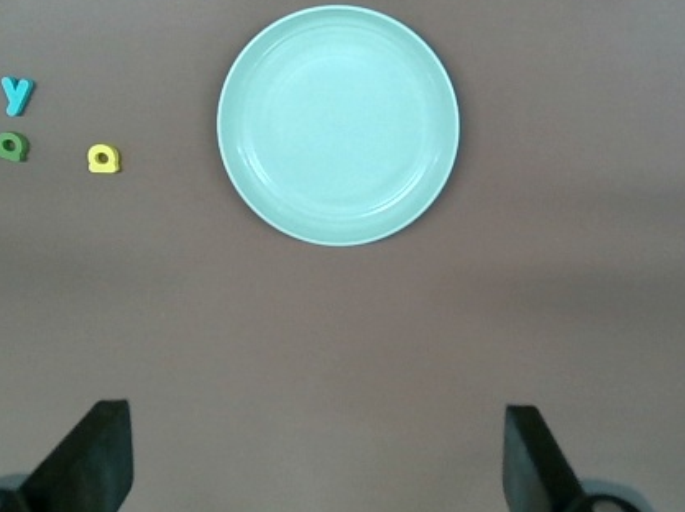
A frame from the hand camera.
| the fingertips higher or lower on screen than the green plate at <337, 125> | Lower. |
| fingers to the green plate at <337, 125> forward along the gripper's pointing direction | 15 in. |
